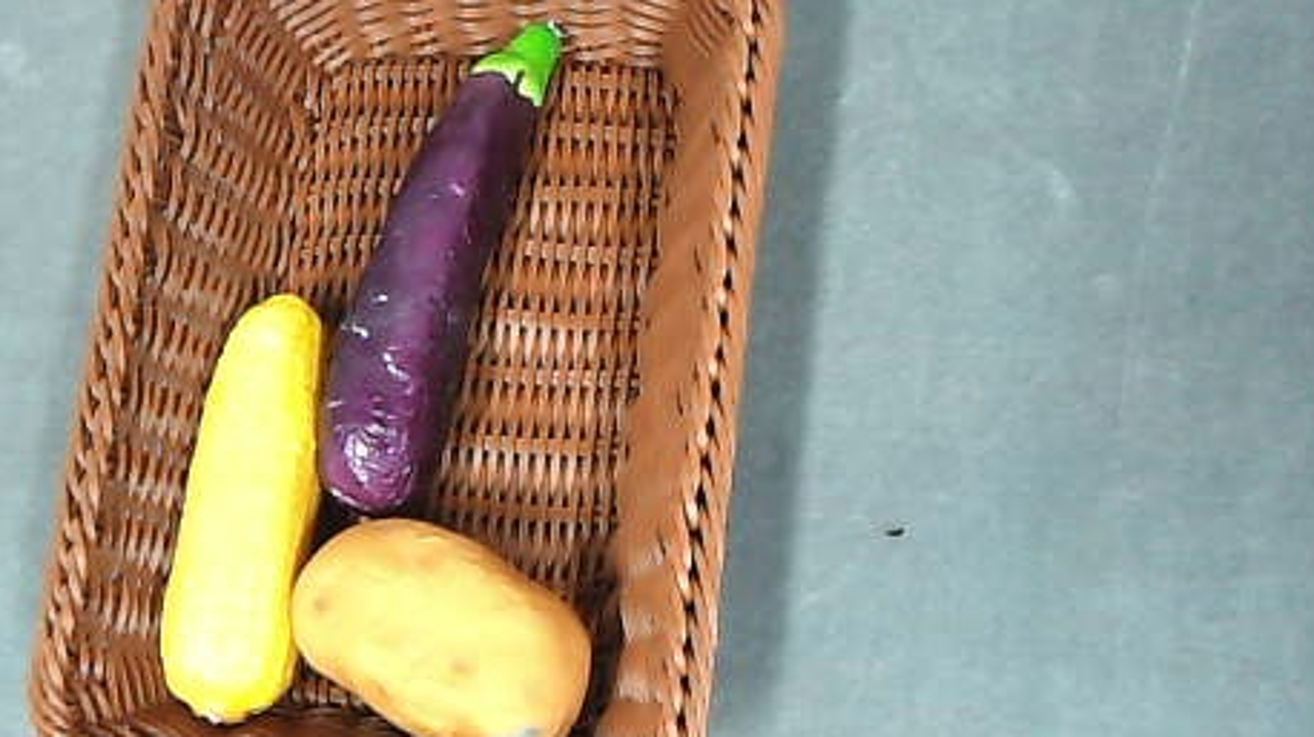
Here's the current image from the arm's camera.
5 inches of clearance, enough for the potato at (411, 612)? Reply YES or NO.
YES
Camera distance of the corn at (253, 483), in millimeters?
381 millimeters
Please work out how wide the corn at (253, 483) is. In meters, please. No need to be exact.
0.04 meters
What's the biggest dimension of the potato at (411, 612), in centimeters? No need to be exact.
9 centimeters
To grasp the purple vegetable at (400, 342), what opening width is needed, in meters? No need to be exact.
0.03 meters
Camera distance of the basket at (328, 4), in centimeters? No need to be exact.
43 centimeters
